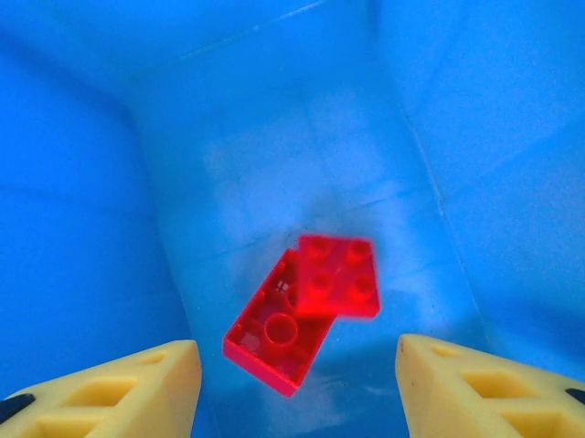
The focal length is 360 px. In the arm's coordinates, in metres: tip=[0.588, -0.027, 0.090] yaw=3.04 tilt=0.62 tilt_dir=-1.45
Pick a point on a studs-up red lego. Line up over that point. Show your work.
Studs-up red lego: pixel (338, 285)
Where the gripper would land: (314, 331)
Offset right in the image ~ 0.009 m
Offset up in the image ~ 0.016 m
Image right, in the arm's axes = (cos(yaw), sin(yaw)) = (cos(3.04), sin(3.04)) = (-0.995, 0.101)
Image up, in the arm's axes = (-sin(yaw), cos(yaw)) = (-0.101, -0.995)
Move = offset right * image right + offset up * image up = 0.009 * (-0.995, 0.101) + 0.016 * (-0.101, -0.995) = (-0.011, -0.015) m
New position = tip + move = (0.588, -0.027) + (-0.011, -0.015) = (0.577, -0.042) m
Length of the move = sqrt((-0.011)**2 + (-0.015)**2) = 0.019 m
Lined up already (within 0.02 m)? 0.019 < 0.02, so yes
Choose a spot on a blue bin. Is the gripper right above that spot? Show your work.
Blue bin: pixel (181, 134)
Where the gripper would land: (314, 331)
Offset right in the image ~ -0.064 m
Offset up in the image ~ 0.090 m
Image right, in the arm's axes = (cos(yaw), sin(yaw)) = (cos(3.04), sin(3.04)) = (-0.995, 0.101)
Image up, in the arm's axes = (-sin(yaw), cos(yaw)) = (-0.101, -0.995)
Move = offset right * image right + offset up * image up = -0.064 * (-0.995, 0.101) + 0.090 * (-0.101, -0.995) = (0.055, -0.096) m
New position = tip + move = (0.588, -0.027) + (0.055, -0.096) = (0.643, -0.123) m
Length of the move = sqrt(0.055**2 + (-0.096)**2) = 0.111 m
Lined up (within 0.02 m)? 0.111 >= 0.02, so no
